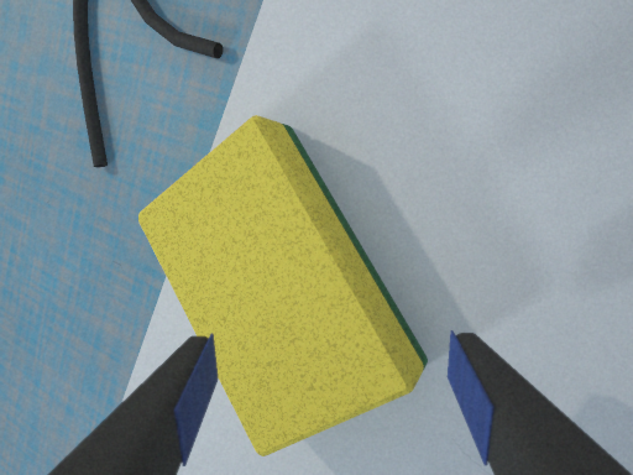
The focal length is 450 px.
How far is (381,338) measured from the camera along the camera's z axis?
12.9 cm

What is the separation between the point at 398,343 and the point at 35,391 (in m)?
0.21

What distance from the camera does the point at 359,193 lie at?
15.3 centimetres

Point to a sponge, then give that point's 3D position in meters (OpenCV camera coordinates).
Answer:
[281,288], at (-0.011, 0.016, 0.141)

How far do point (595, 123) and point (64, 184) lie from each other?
0.22 meters

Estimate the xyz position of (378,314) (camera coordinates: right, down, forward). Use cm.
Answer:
(1.9, 2.3, 13.3)

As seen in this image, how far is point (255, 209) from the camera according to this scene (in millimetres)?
142

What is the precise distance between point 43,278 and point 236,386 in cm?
13.7

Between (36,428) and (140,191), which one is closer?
(140,191)

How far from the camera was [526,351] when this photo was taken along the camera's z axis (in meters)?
0.14

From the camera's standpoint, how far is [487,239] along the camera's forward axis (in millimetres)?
138

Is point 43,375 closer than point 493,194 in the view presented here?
No

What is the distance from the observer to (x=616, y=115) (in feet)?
0.40

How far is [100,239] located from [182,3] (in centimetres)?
10.9

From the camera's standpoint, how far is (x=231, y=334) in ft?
0.49

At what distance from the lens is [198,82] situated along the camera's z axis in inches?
7.03

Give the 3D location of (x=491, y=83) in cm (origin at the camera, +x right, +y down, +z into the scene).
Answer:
(5.2, -4.6, 13.4)

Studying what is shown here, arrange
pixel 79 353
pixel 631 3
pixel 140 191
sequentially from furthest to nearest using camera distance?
pixel 79 353 → pixel 140 191 → pixel 631 3
